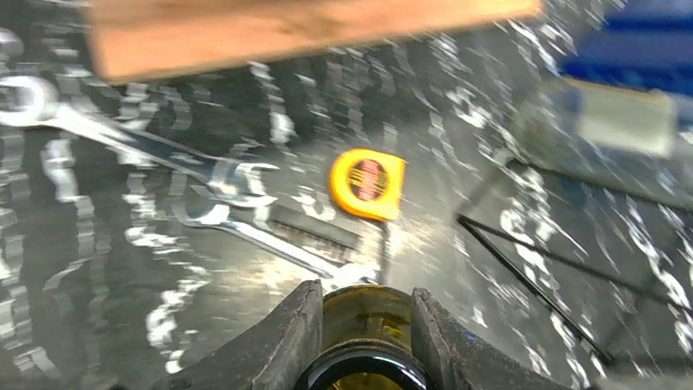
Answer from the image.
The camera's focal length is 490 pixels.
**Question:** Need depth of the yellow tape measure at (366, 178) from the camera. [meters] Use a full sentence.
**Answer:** The yellow tape measure at (366, 178) is at a depth of 0.418 meters.

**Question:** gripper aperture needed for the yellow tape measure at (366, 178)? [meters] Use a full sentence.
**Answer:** A grasp on the yellow tape measure at (366, 178) requires a jaw opening of about 0.063 meters.

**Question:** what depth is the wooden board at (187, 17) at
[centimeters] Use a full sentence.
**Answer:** From where the picture was taken, the wooden board at (187, 17) is about 41.9 centimeters away.

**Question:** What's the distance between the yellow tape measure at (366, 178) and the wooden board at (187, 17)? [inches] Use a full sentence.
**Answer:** The wooden board at (187, 17) lies at a distance from the yellow tape measure at (366, 178) of about 8.3 inches.

